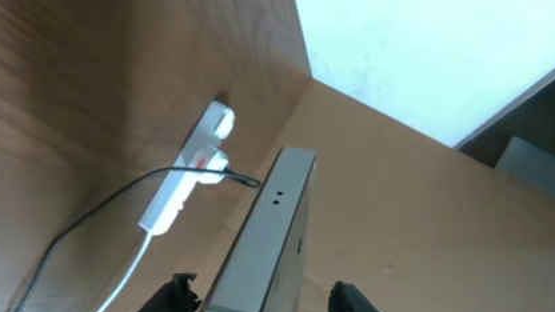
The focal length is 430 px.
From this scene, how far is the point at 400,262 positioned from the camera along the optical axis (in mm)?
925

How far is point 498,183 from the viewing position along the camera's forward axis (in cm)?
91.9

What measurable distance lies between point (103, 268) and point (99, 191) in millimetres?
157

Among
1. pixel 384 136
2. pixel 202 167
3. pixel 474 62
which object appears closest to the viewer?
pixel 202 167

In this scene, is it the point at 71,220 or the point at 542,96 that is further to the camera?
the point at 542,96

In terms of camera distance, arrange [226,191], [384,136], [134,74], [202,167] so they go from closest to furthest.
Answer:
[134,74], [202,167], [226,191], [384,136]

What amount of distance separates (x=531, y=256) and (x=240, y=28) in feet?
2.42

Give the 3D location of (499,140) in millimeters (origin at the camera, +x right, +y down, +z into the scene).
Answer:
(461, -32, 912)

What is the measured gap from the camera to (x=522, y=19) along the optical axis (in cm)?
47.7

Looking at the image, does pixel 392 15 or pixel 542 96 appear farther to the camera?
pixel 542 96

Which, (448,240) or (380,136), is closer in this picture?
(448,240)

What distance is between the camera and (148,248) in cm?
67.6

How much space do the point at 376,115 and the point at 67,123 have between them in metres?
0.75

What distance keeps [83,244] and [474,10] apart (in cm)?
52.4

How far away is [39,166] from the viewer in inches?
14.24

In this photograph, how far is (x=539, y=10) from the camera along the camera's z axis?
1.468 ft

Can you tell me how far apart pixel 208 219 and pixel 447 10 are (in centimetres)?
58.4

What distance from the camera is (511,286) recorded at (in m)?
0.87

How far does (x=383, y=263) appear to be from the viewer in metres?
0.93

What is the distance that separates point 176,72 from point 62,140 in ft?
0.51

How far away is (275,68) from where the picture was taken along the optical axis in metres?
0.77

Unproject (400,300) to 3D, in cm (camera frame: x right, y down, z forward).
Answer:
(25.6, 30.2, 91.0)

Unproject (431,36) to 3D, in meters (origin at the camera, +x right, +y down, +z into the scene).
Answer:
(0.211, -0.164, 0.600)
